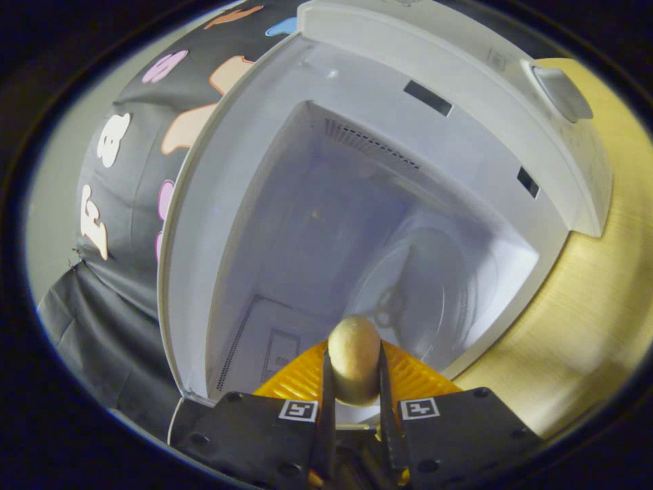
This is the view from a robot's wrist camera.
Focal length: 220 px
Give an estimate of the distance between point [524, 209] and point [534, 227]. (in centimetres) Format: JSON
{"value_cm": 2.0}
I want to know how far point [180, 187] is from point [231, 111]. (in centimetres) Format: JSON
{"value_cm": 4.2}
Find the depth of point [242, 167]. (in centimetres) Format: JSON
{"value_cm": 7.8}
Say the depth of point [341, 352]. (in centimetres) Format: JSON
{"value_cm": 10.4}
Camera-to-point [231, 111] range? (in centimetres) Format: JSON
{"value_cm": 7.0}
